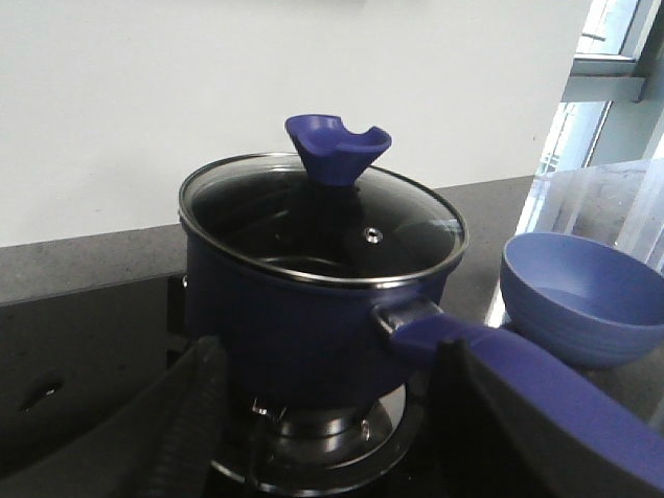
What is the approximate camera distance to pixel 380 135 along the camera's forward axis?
0.968 feet

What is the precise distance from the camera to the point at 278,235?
10.44 inches

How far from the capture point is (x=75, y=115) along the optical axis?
456 mm

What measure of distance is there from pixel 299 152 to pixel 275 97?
0.293 m

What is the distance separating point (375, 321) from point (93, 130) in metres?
0.355

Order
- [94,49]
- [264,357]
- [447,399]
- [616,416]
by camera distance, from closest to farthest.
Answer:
1. [447,399]
2. [616,416]
3. [264,357]
4. [94,49]

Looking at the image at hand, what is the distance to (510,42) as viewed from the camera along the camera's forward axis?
2.259 ft

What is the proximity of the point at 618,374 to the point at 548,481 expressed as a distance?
45.7 cm

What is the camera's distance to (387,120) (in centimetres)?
64.5

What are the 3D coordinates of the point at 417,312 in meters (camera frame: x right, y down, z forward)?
(0.042, 0.031, 0.252)

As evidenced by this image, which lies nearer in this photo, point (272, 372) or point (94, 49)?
point (272, 372)

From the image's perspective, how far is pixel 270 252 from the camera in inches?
9.86

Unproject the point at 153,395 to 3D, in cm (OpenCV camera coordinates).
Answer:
(-2.9, 2.4, 8.6)

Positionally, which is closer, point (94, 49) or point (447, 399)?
point (447, 399)

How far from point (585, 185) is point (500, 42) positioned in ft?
1.057

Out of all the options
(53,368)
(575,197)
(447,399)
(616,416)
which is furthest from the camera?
(575,197)

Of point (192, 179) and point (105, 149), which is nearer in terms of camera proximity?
point (192, 179)

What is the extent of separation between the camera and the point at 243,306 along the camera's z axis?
0.261 metres

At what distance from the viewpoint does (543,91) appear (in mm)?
777

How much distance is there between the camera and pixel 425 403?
377mm

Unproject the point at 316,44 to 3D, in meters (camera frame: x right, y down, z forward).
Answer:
(-0.017, -0.218, 0.543)

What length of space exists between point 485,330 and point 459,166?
23.37 inches

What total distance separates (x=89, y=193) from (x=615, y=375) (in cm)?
50.9
